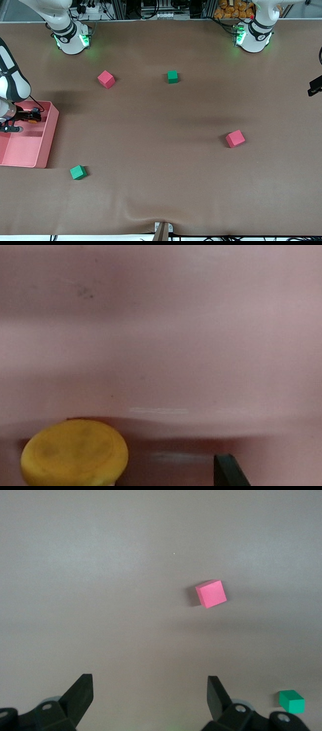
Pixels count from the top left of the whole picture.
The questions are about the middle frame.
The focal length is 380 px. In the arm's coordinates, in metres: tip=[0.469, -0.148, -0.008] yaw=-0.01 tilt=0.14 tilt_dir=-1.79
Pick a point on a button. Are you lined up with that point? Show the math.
Button: pixel (74, 459)
Spot straight below the gripper: (103, 462)
Error right in the picture ≈ -0.009 m
Error up in the picture ≈ 0.016 m
Picture right, in the arm's axes = (cos(yaw), sin(yaw)) = (cos(-0.01), sin(-0.01)) = (1.000, -0.010)
Picture up, in the arm's axes = (-sin(yaw), cos(yaw)) = (0.010, 1.000)
Move = error right * picture right + error up * picture up = -0.009 * (1.000, -0.010) + 0.016 * (0.010, 1.000) = (-0.009, 0.016) m
Target = tip + move = (0.469, -0.148) + (-0.009, 0.016) = (0.460, -0.132) m
Distance to move = sqrt((-0.009)^2 + 0.016^2) = 0.018 m
Lined up (within 0.02 m)? 0.018 < 0.02, so yes
